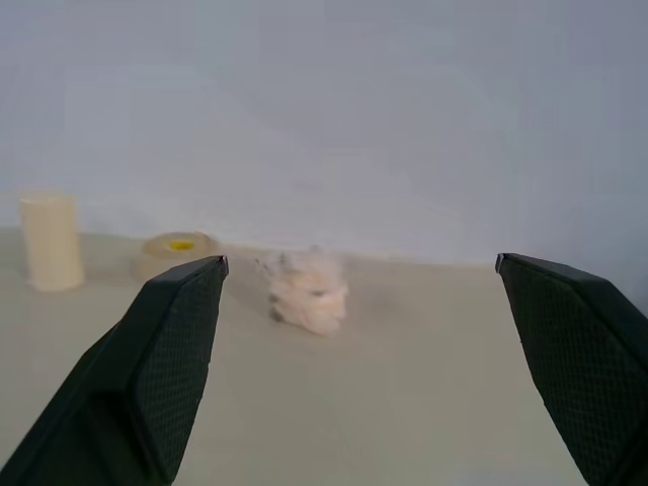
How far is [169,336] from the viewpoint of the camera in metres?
0.067

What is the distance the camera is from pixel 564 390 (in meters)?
0.075

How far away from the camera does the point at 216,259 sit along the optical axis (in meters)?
0.100

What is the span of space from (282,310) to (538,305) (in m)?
0.406

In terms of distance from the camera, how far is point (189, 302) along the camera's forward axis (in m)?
0.076

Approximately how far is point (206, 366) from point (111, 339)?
0.029 metres

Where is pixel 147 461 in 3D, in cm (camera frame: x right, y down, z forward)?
(-2.8, 3.5, 6.4)

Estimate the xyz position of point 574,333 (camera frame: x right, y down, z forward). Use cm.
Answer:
(4.6, 1.7, 7.2)

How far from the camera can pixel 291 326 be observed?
0.470 m

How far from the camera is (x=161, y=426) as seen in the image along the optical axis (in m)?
0.064

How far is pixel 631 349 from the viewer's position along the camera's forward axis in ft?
0.200

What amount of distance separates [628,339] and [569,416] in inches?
0.82

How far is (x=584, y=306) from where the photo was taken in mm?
70

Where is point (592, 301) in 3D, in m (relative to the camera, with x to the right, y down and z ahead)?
(0.048, 0.010, 0.070)

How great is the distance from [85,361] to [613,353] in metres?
0.082

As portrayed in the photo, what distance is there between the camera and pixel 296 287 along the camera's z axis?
46.8 cm

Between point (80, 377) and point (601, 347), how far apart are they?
0.268 feet
